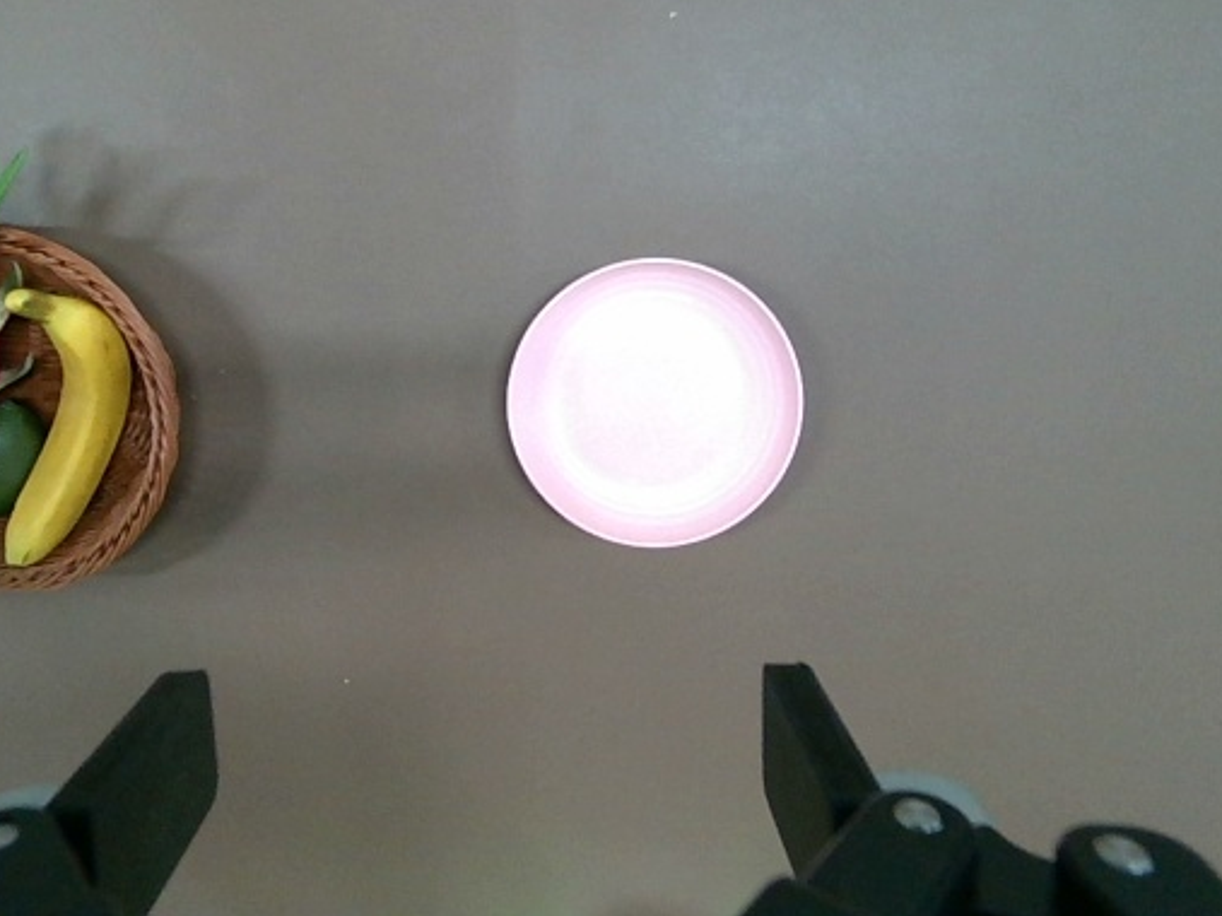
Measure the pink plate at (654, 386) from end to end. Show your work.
Physical size ≈ 19.5 cm
Endpoints: (507, 402), (801, 402)
Size in the image = 801 - 507 = 294 px
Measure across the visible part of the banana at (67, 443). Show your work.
Physical size ≈ 16.3 cm
Endpoints: (67, 297), (67, 536)
Size in the image = 536 - 297 = 239 px
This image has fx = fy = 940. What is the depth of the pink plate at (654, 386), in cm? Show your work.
Depth = focal length * physical size / size in the image = 940 * 19.5 / 294 = 62.3 cm
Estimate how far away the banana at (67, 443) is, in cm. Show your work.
Depth = focal length * physical size / size in the image = 940 * 16.3 / 239 = 64.1 cm
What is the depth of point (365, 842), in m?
0.70
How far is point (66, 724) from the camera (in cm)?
70.6
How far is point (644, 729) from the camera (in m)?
0.68
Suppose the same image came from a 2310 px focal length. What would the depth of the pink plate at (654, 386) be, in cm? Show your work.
Depth = focal length * physical size / size in the image = 2310 * 19.5 / 294 = 153.2 cm
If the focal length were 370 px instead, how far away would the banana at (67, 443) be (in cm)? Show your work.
Depth = focal length * physical size / size in the image = 370 * 16.3 / 239 = 25.2 cm
